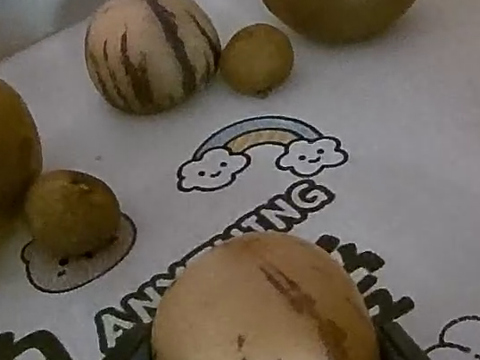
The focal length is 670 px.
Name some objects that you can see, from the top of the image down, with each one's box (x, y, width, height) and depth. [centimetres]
small brown kiwi: [219, 23, 75, 74], 25.4 cm
small brown kiwi: [24, 170, 96, 89], 19.8 cm

